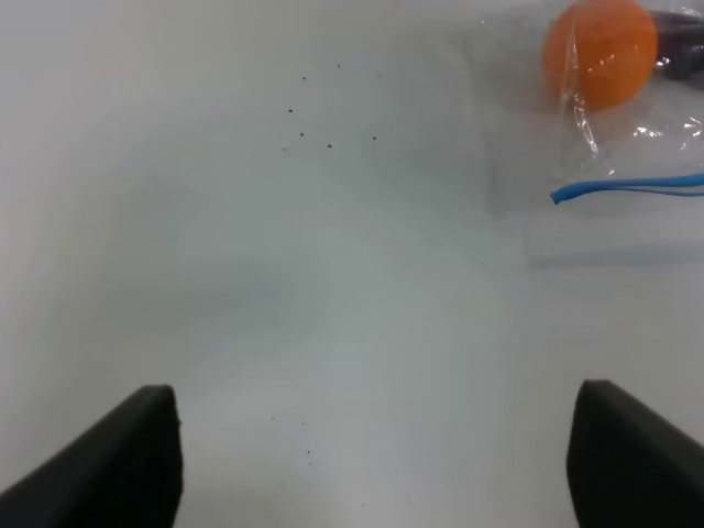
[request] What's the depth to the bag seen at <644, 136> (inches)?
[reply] 20.4
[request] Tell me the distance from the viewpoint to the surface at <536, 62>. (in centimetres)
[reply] 55.9
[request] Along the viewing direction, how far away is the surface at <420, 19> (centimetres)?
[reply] 58.6
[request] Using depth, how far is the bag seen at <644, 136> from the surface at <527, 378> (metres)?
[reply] 0.232
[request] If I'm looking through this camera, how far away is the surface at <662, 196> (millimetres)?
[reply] 492
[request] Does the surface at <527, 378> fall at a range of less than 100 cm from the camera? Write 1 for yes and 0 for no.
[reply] 1
